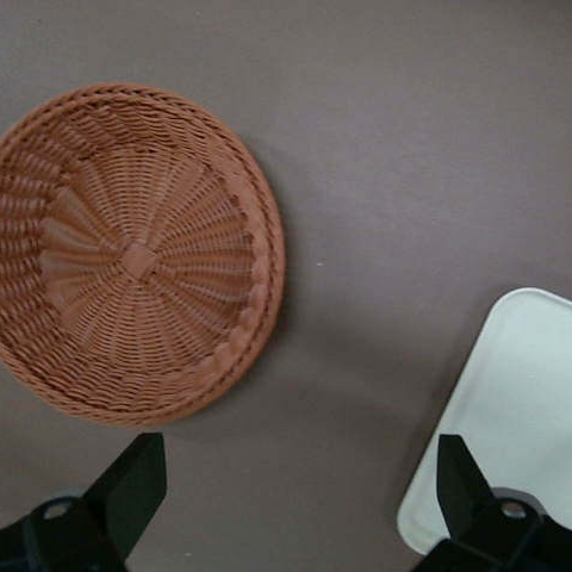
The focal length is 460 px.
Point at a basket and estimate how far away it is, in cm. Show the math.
Location: (122, 250)
Edge pixels: (125, 85), (125, 424)
Span in the image = 424 − 85 = 339 px
Physical span ≈ 28.9 cm
Depth = focal length × physical span / span in the image = 460 × 28.9 / 339 = 39.2 cm
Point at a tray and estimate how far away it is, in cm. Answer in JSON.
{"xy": [552, 392], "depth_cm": 40.6}
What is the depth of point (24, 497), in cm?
48.8
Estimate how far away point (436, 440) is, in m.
0.421
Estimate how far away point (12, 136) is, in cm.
39.3
